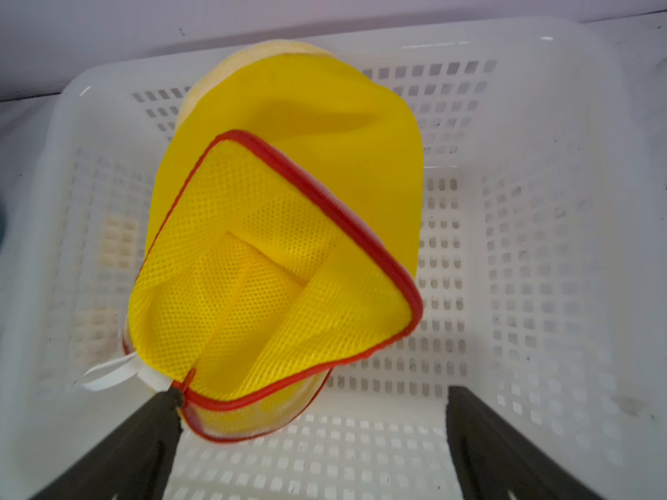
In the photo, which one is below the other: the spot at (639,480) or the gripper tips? The spot at (639,480)
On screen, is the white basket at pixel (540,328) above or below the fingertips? Above
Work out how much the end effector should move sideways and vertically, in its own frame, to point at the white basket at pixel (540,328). Right: 13.8 centimetres; down: 3.0 centimetres
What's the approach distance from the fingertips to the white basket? Around 6.8 centimetres
